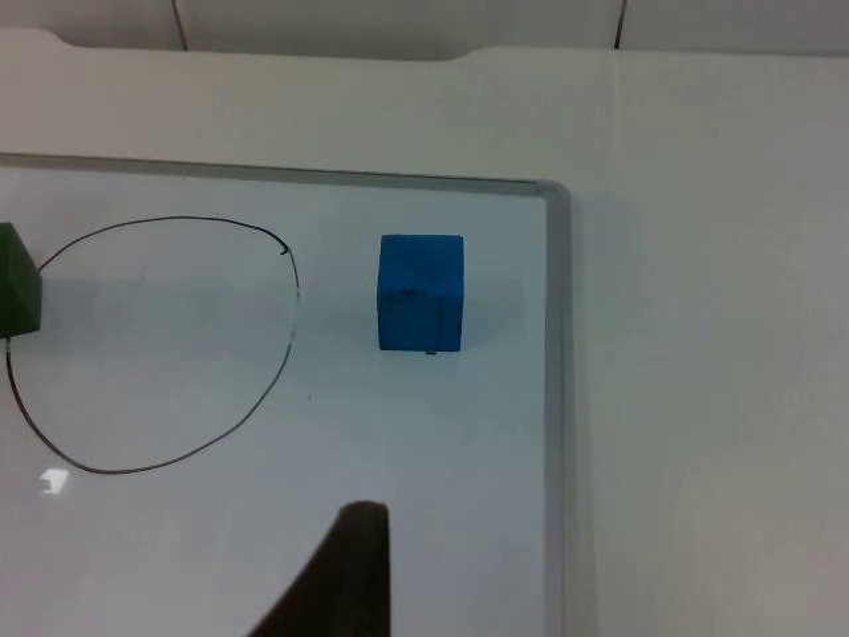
How long is it, the blue cube @ (419, 278) in inches?
2.7
Q: distance between the blue cube @ (419, 278) and the green cube @ (24, 317) in inches?
9.7
How wide is the blue cube @ (419, 278), for grasping purposes in inches?
1.9
What's the distance from my viewpoint to the blue cube @ (419, 278) in inches?
18.1
Say the depth of the whiteboard. (Unit: inches)
20.2
